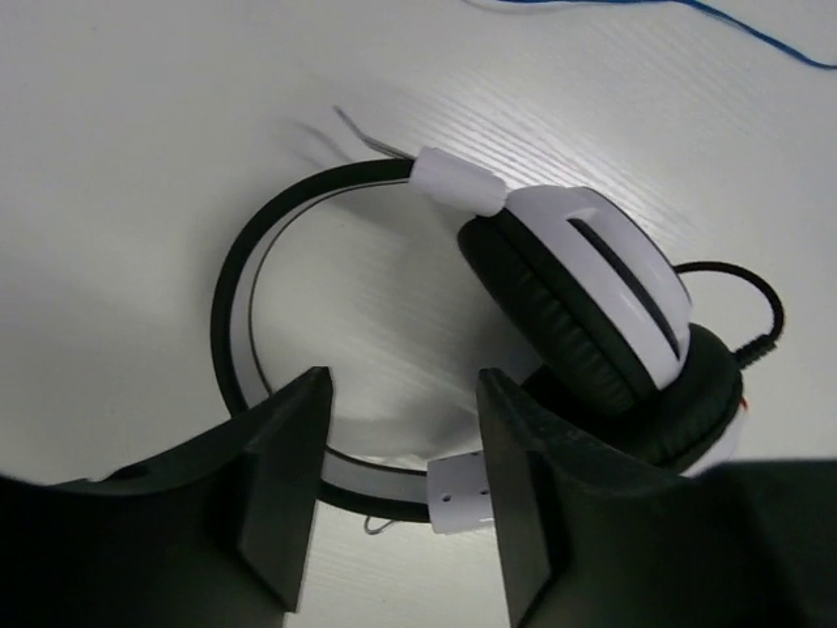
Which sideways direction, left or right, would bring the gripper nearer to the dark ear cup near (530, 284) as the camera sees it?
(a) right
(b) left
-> a
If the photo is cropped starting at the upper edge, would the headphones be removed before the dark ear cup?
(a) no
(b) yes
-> a
